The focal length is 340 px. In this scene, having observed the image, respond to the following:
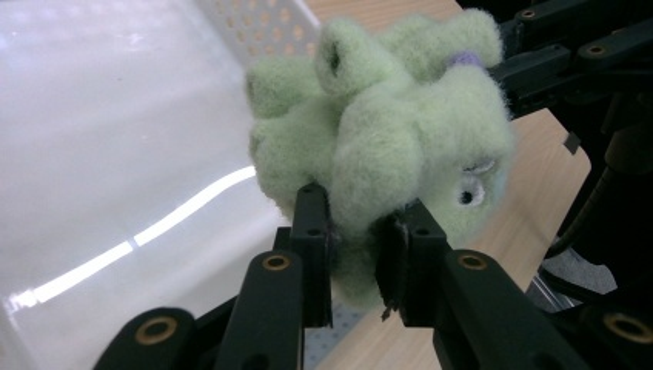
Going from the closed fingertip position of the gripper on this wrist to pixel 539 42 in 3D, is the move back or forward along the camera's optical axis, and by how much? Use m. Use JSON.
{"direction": "forward", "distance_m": 0.043}

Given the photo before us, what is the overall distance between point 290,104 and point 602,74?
111 mm

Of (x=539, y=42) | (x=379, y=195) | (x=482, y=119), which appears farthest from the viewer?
(x=539, y=42)

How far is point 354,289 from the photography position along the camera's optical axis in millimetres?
90

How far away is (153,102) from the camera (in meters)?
0.227

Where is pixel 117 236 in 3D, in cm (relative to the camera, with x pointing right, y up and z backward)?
(-11.6, -2.8, -18.4)

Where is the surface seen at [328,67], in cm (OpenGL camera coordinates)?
(0.1, 2.9, -8.2)

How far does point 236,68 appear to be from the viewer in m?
0.269

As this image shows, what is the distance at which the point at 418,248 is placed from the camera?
0.216 feet

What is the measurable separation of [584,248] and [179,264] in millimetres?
1411

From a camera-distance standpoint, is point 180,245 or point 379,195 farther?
point 180,245

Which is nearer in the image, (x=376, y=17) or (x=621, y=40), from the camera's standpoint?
(x=621, y=40)

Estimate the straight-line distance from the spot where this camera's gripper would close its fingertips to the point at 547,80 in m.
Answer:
0.089

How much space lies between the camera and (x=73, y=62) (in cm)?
21.3

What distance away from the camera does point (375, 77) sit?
0.274 ft

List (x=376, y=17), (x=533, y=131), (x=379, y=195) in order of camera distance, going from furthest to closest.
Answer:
1. (x=533, y=131)
2. (x=376, y=17)
3. (x=379, y=195)

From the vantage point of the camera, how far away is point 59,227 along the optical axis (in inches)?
6.85

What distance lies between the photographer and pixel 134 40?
0.787ft

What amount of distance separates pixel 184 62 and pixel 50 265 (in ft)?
0.527

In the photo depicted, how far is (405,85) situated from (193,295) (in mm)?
164

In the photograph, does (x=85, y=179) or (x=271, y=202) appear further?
(x=271, y=202)

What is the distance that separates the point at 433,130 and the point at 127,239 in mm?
178

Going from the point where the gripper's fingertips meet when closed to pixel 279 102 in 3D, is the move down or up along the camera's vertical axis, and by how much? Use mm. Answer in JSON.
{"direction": "up", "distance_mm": 33}

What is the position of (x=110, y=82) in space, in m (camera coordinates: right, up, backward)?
(-0.143, 0.068, -0.219)

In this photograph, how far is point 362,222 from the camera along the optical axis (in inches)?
3.09

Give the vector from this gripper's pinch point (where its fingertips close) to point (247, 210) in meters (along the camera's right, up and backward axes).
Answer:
(-0.063, -0.009, -0.111)

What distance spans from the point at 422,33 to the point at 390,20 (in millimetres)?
323
